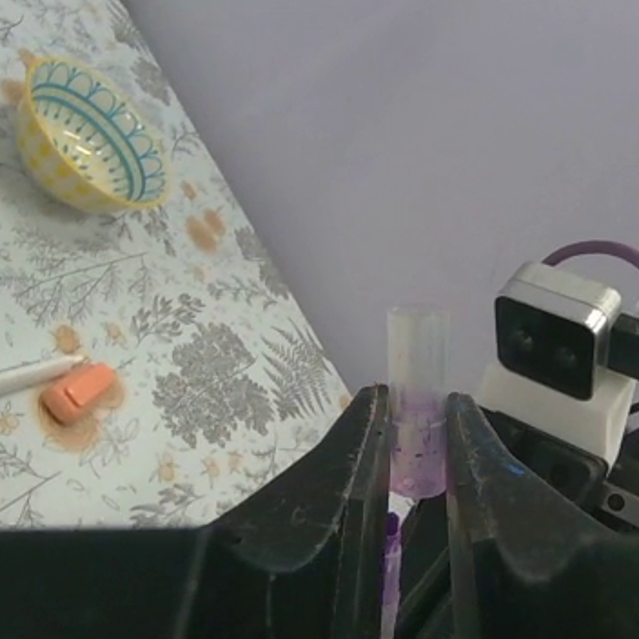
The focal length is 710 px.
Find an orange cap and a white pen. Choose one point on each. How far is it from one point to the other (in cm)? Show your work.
Orange cap: at (77, 396), depth ~ 41.1 cm
White pen: at (4, 385), depth ~ 38.0 cm
Difference across the image ~ 2.6 cm
Depth difference = 41.1 - 38.0 = 3.1 cm
Total distance = sqrt(difference across the image**2 + depth difference**2) = sqrt(2.6**2 + 3.1**2) = 4.0 cm
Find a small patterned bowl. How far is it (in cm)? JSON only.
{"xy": [84, 138], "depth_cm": 54.2}
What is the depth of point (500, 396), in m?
0.275
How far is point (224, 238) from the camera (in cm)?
70.5
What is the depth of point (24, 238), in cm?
46.2
